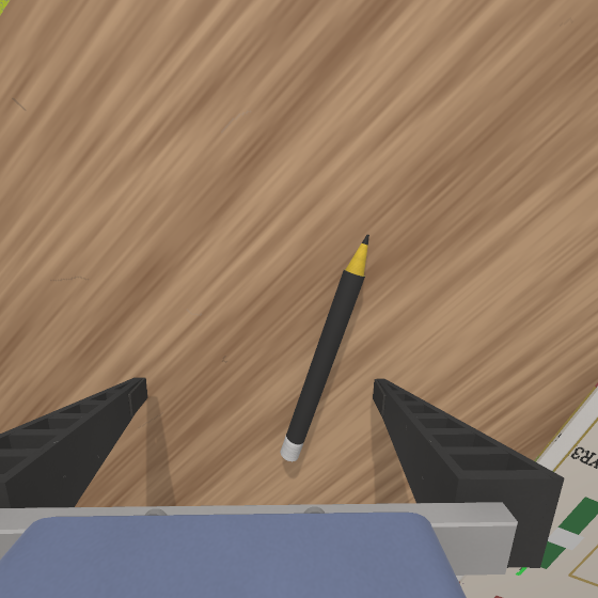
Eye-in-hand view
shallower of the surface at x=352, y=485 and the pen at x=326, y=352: The pen at x=326, y=352.
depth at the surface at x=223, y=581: 0.052m.
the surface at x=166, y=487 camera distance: 0.159m.
